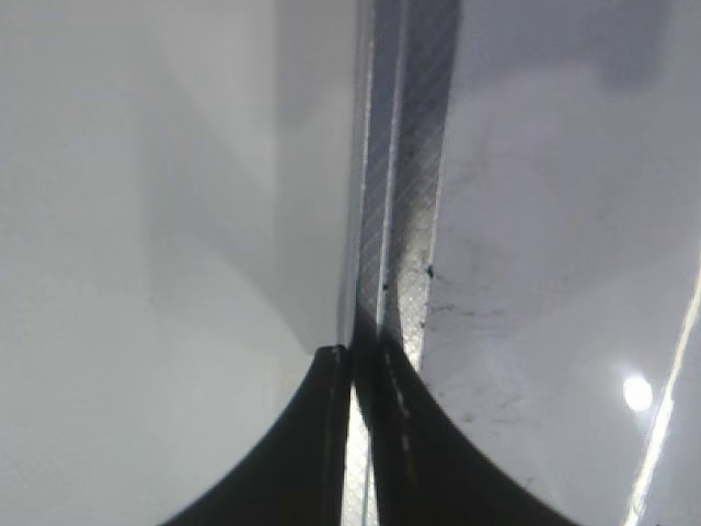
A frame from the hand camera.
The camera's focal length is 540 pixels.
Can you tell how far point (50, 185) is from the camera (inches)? 5.6 inches
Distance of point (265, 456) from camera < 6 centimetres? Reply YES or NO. NO
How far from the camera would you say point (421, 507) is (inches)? 2.5 inches
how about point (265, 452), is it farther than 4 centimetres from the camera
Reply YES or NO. YES
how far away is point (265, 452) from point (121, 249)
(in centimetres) 9.5 centimetres
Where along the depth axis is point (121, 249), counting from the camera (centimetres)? 15.1 centimetres
